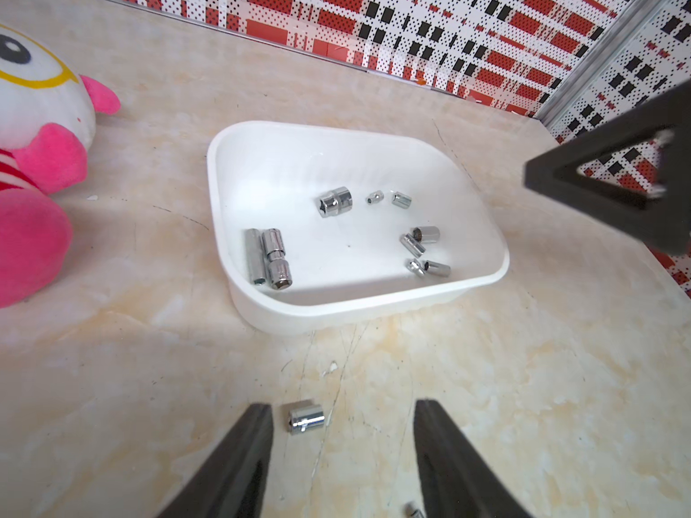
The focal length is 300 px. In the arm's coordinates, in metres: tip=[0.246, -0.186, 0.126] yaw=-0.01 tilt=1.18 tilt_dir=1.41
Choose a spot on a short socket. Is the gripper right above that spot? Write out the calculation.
Short socket: at (335, 201)
Spot straight below the gripper: (274, 460)
Gap right in the image ≈ 0.027 m
Gap up in the image ≈ 0.195 m
Image right, in the arm's axes = (cos(yaw), sin(yaw)) = (cos(-0.01), sin(-0.01)) = (1.000, -0.010)
Image up, in the arm's axes = (-sin(yaw), cos(yaw)) = (0.010, 1.000)
Move = gap right × image right + gap up × image up = 0.027 × (1.000, -0.010) + 0.195 × (0.010, 1.000) = (0.029, 0.195) m
Goal = tip + move = (0.246, -0.186) + (0.029, 0.195) = (0.275, 0.009) m
Length of the move = √(0.029² + 0.195²) = 0.197 m
Lined up (within 0.02 m)? 0.197 ≥ 0.02, so no
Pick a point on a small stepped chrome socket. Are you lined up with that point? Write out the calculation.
Small stepped chrome socket: at (401, 201)
Spot straight below the gripper: (274, 460)
Gap right in the image ≈ 0.111 m
Gap up in the image ≈ 0.236 m
Image right, in the arm's axes = (cos(yaw), sin(yaw)) = (cos(-0.01), sin(-0.01)) = (1.000, -0.010)
Image up, in the arm's axes = (-sin(yaw), cos(yaw)) = (0.010, 1.000)
Move = gap right × image right + gap up × image up = 0.111 × (1.000, -0.010) + 0.236 × (0.010, 1.000) = (0.113, 0.235) m
Goal = tip + move = (0.246, -0.186) + (0.113, 0.235) = (0.359, 0.049) m
Length of the move = √(0.113² + 0.235²) = 0.261 m
Lined up (within 0.02 m)? 0.261 ≥ 0.02, so no
